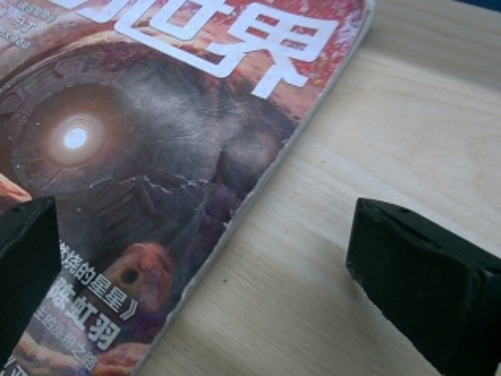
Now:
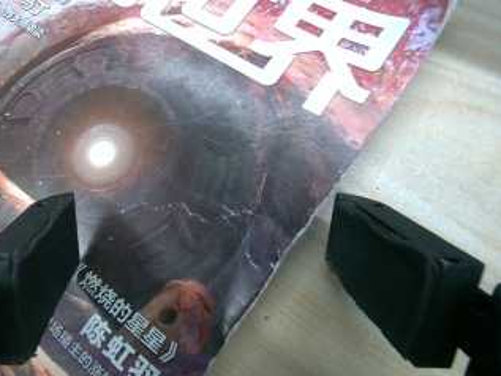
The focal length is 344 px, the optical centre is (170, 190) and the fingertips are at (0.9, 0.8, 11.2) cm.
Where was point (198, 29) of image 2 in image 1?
[163, 37]
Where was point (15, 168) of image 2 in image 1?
out of view
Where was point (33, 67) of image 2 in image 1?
[19, 72]
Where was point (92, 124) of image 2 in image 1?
[67, 115]
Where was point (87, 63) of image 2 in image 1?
[66, 67]
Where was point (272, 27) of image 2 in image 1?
[226, 33]
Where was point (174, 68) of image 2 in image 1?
[141, 68]
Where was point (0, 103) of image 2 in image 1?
out of view
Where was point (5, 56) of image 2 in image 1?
out of view
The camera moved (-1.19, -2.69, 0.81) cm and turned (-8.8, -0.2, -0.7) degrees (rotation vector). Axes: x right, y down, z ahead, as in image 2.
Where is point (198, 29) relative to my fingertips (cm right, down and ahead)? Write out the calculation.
In image 1: (163, 37)
Lens distortion: small
With the camera's turn undone = (163, 37) rotated by (8.8, 0.2, 0.7) degrees = (166, -32)
Disparity in y = -32 - 29 = -61 px
Pixels from centre = -32 - 190 = -222 px
Depth = (focal length × move down - pixels from centre × move ahead) / disparity = (344 × (-2.69) - (-222) × 0.81) / (-61) = (-925.36 - (-179.82)) / (-61) = -745.54 / (-61) = 12.2 cm
Right of the camera = (x - centre x) × depth / focal length = (198 - 170) × 12.2 / 344 = 1.0 cm
Down from the camera = (y - centre y) × depth / focal length = (29 - 190) × 12.2 / 344 = -5.7 cm
Offset = (right, down, depth) - fingertips = (1.0, -5.7, 12.2) - (0.9, 0.8, 11.2) = (0.1, -6.5, 1.0) cm
Between the fingers? no
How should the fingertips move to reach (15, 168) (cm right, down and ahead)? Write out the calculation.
In image 1: out of view, so can't triangulate
Estimated depth ≈ 12.0 cm
Right of the camera = (x - centre x) × depth / focal length = (15 - 170) × 12.0 / 344 = -5.4 cm
Down from the camera = (y - centre y) × depth / focal length = (168 - 190) × 12.0 / 344 = -0.8 cm
Offset = (right, down, depth) - fingertips = (-5.4, -0.8, 12.0) - (0.9, 0.8, 11.2) = (-6.3, -1.6, 0.8) cm
Between the fingers? no
